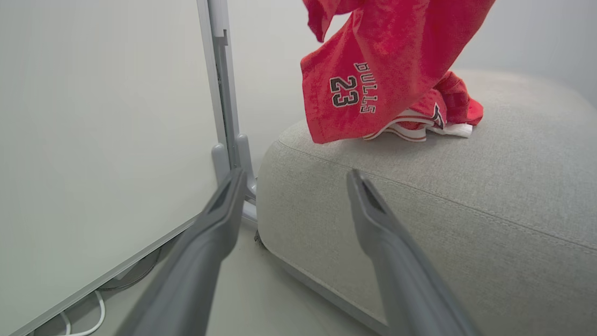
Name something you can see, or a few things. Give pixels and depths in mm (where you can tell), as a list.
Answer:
- crumpled garment [436, 118]: 327 mm
- white cable [69, 328]
- white wall panel [69, 108]: 408 mm
- hanging garment [385, 54]

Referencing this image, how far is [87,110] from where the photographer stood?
0.43 metres

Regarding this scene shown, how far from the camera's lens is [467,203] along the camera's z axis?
0.28 meters

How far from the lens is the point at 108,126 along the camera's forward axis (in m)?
0.46

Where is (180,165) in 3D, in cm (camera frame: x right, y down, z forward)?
(-26.8, -0.6, 60.4)

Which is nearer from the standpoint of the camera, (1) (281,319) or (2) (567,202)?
(2) (567,202)

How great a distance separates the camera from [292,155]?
0.43 m

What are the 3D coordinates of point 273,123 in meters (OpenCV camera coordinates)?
(-0.079, -0.141, 0.833)

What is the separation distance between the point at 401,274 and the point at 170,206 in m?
0.64

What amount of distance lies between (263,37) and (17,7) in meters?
0.48

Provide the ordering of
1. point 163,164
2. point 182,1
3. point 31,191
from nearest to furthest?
point 31,191
point 182,1
point 163,164

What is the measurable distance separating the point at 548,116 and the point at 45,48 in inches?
31.61

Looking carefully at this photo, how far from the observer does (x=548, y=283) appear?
23.8 centimetres

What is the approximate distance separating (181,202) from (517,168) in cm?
64.2

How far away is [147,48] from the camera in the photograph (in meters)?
0.47

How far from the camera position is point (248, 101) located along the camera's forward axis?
716 mm

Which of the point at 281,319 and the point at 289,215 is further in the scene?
the point at 281,319

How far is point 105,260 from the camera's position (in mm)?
526
